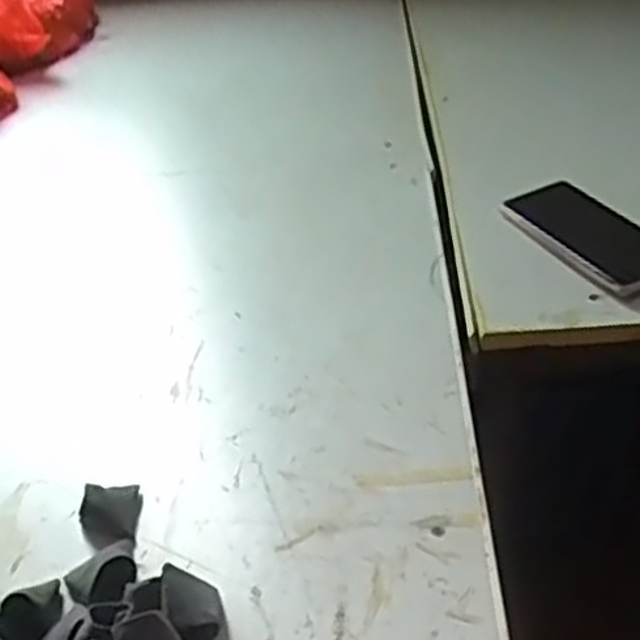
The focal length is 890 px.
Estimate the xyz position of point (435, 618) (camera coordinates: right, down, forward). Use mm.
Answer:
(64, 165, 480)

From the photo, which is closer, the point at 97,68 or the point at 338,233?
the point at 338,233

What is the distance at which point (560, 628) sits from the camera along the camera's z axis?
98.4 cm

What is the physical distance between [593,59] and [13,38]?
72.1 cm

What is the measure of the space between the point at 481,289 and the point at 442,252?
5.2cm

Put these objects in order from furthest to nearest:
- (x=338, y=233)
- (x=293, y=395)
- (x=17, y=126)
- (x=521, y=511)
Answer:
1. (x=17, y=126)
2. (x=521, y=511)
3. (x=338, y=233)
4. (x=293, y=395)

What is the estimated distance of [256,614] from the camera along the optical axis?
494 millimetres

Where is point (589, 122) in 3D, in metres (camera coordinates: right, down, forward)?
(0.269, -0.196, 0.889)

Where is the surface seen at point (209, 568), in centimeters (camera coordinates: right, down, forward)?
(-6.6, 15.0, 52.6)

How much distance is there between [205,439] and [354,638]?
0.191 meters

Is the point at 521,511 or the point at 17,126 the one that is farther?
the point at 17,126

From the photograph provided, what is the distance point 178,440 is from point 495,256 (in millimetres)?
302

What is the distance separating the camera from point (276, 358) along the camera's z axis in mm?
665

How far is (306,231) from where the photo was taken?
795 mm

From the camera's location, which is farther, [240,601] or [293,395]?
[293,395]

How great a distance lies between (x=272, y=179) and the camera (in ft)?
2.816

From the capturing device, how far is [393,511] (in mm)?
543

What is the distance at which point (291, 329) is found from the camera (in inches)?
27.25

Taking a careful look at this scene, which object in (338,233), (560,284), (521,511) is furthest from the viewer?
(521,511)

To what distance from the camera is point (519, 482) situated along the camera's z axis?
86.2 centimetres

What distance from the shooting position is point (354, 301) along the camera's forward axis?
2.329 ft

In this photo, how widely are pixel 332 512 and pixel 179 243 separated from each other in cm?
33.4

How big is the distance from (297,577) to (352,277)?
0.290 metres
